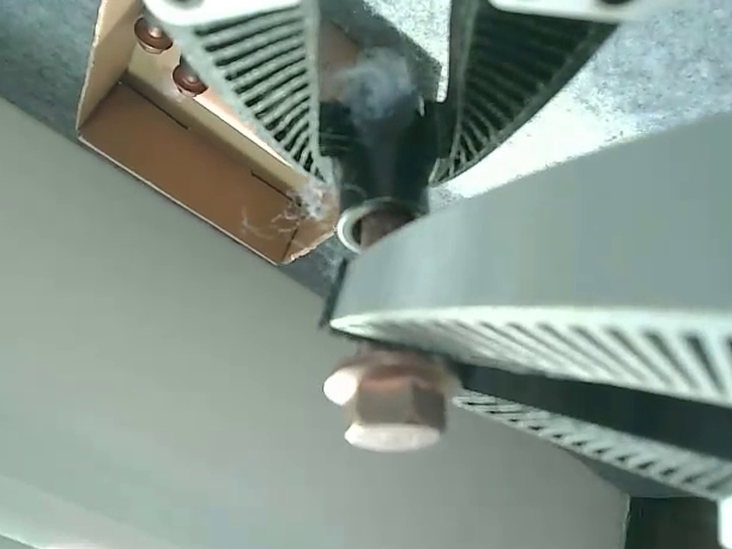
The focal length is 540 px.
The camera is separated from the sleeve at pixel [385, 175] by 98 mm.
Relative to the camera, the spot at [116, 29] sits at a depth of 265 mm.
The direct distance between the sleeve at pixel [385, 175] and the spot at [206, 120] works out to 286 mm.
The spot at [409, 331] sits 70 mm from the camera.
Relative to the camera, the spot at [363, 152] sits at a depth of 102 mm.
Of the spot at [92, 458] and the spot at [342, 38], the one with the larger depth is the spot at [92, 458].
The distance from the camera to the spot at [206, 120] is 350 mm.
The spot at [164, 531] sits 392 mm from the camera.
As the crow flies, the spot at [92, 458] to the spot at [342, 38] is 331 mm.
